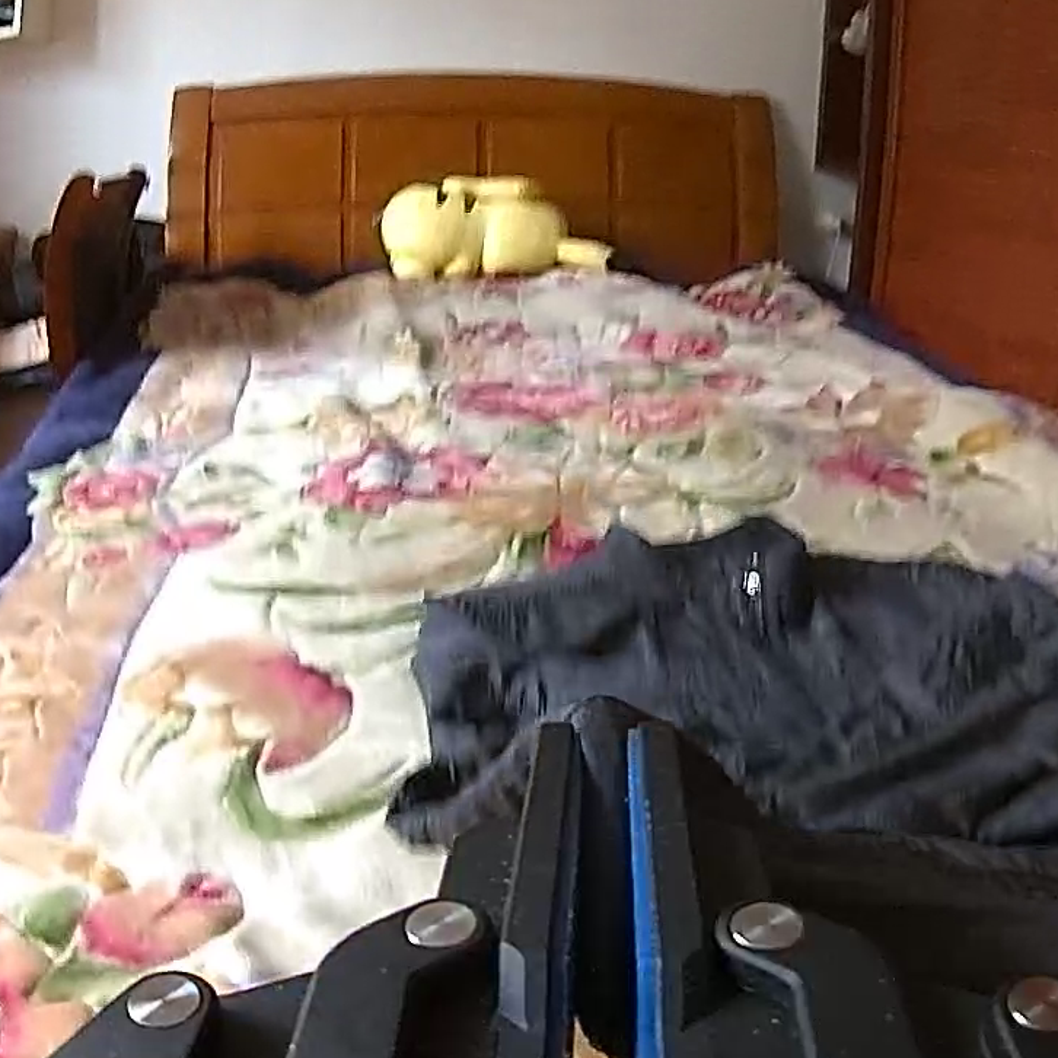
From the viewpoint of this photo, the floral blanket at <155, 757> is 0.5 meters away.
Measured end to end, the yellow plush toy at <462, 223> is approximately 0.4 meters.
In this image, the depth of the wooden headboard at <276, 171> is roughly 1.8 meters.
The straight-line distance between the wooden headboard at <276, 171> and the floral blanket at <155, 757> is 1.6 meters.
